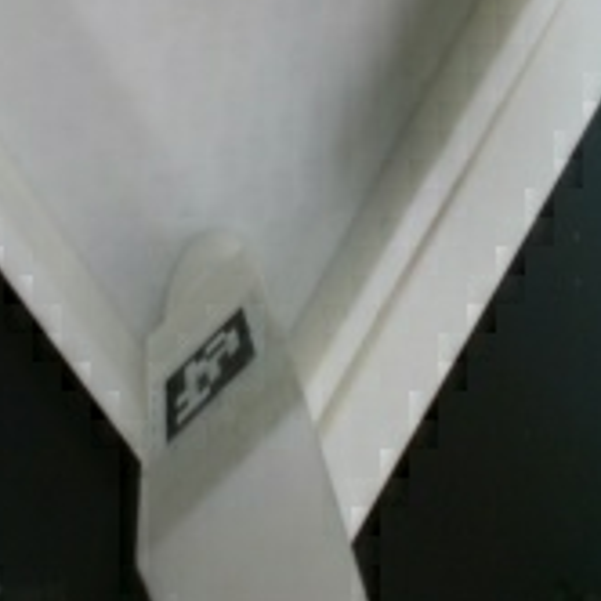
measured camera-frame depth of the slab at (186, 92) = 16.7 cm
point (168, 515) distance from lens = 9.4 cm
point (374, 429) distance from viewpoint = 16.5 cm
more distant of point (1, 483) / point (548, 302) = point (548, 302)
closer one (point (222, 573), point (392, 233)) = point (222, 573)
